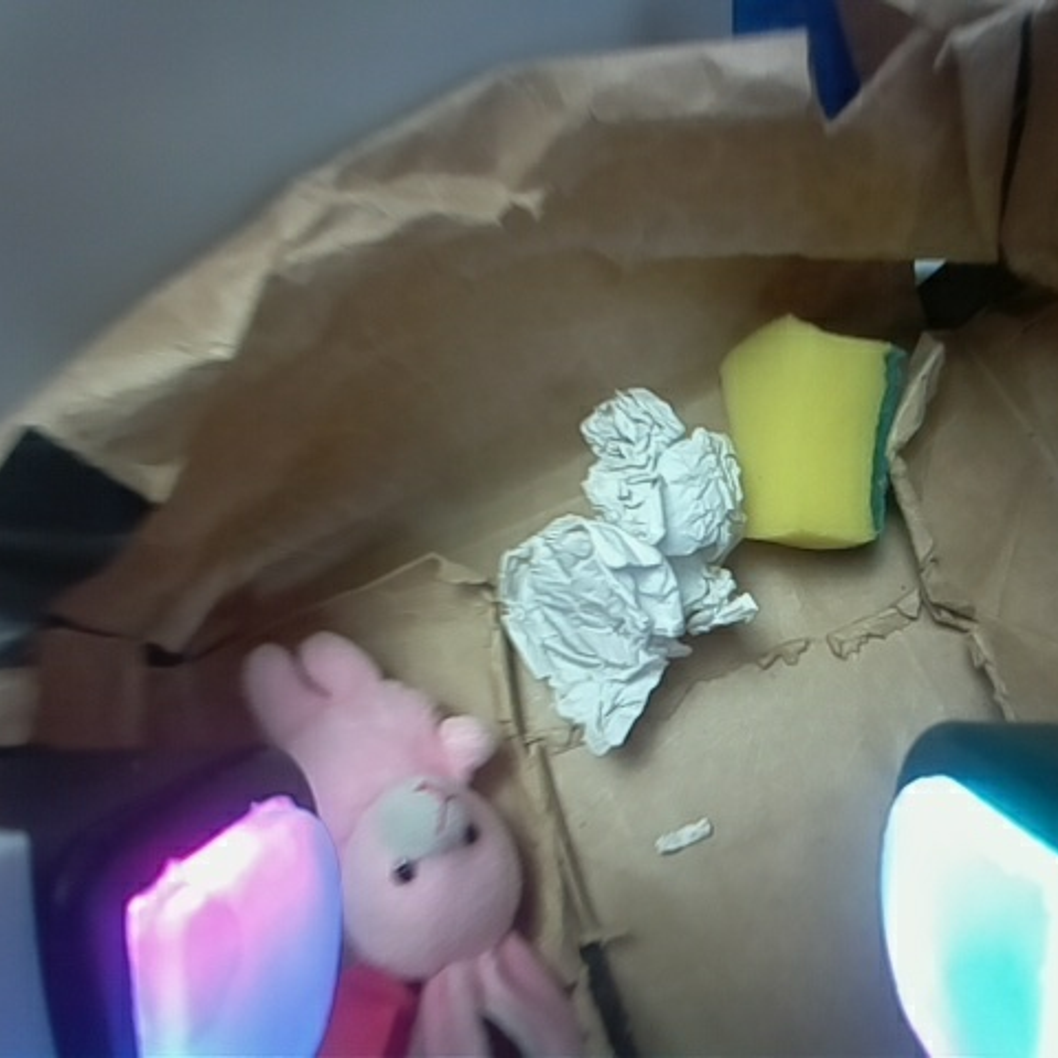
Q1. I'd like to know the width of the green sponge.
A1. The green sponge is roughly 3.6 centimetres across.

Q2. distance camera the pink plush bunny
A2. The pink plush bunny lies at roughly 14.0 centimetres from the camera.

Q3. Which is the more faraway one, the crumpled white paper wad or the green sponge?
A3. Between the green sponge and the crumpled white paper wad, the one that lies farther from the camera is the green sponge.

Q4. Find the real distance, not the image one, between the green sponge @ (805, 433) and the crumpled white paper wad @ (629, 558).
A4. Measured point to point, the green sponge and the crumpled white paper wad are 5.8 centimetres apart.

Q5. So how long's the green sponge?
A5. At its longest, the green sponge measures roughly 5.1 centimetres.

